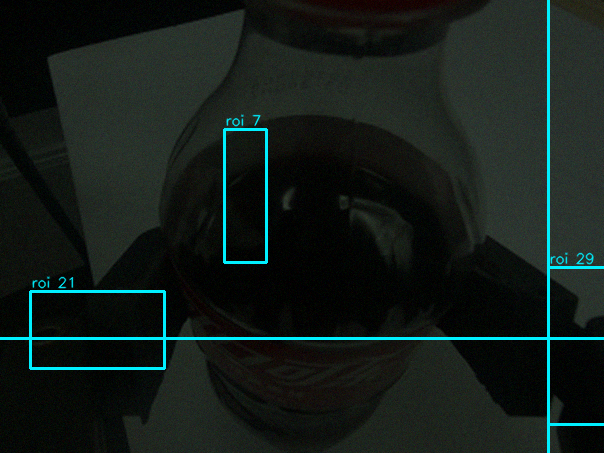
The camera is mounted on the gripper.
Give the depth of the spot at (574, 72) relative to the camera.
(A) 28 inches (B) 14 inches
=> B
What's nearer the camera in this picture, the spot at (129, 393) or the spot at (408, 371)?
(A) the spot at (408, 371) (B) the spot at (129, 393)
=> B
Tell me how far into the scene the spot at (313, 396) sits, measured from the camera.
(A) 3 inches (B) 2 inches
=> A
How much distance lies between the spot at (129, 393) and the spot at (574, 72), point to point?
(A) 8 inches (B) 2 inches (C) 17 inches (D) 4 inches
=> C
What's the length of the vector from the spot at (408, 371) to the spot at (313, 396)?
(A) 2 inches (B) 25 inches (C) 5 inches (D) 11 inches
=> C
